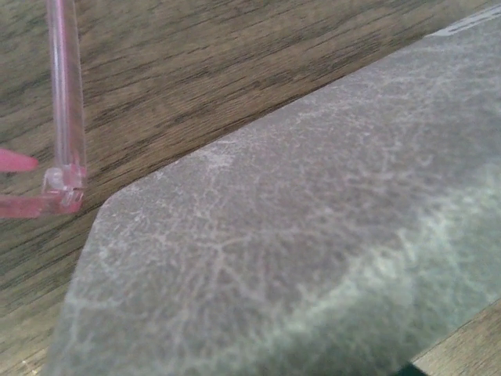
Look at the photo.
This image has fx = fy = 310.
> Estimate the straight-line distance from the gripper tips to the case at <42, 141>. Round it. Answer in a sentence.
Distance from the claw tips to the case at <42, 141> is estimated at 8 centimeters.
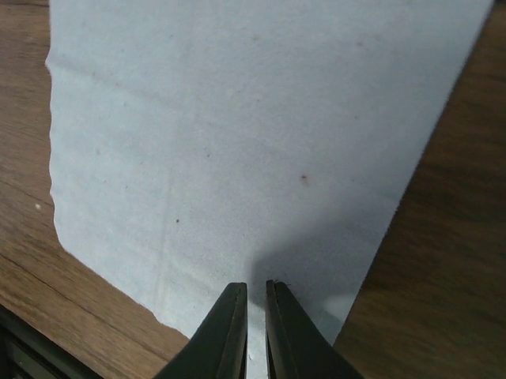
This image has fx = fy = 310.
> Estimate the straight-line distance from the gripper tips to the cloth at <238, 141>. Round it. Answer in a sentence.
Distance from the claw tips to the cloth at <238, 141> is estimated at 5 centimeters.
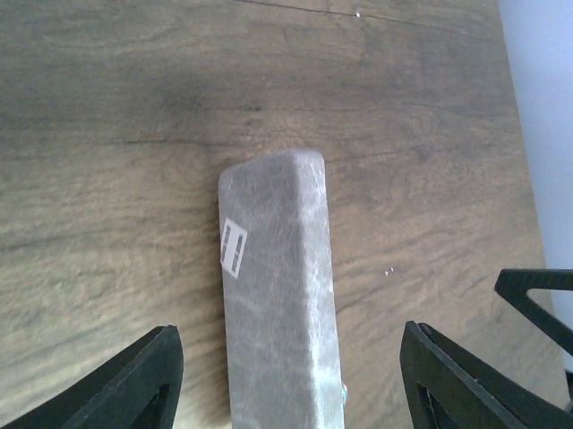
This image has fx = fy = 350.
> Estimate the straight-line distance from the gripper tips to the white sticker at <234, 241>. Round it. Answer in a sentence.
Distance from the claw tips to the white sticker at <234, 241> is estimated at 9 centimeters.
